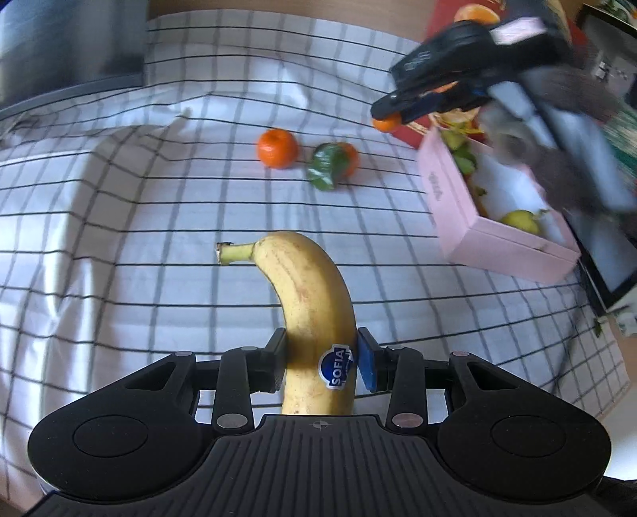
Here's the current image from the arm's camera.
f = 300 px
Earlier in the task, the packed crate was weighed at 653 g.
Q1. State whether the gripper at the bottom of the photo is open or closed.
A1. The gripper is open, with its jaws on either side of the banana.

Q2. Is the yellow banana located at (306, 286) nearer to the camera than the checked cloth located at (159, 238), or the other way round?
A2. yellow banana

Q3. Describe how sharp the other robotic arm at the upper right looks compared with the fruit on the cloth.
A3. The arm at the upper right looks blurrier than the fruit.

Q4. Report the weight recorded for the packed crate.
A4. 653 g

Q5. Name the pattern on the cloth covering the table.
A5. Dark grid lines on white

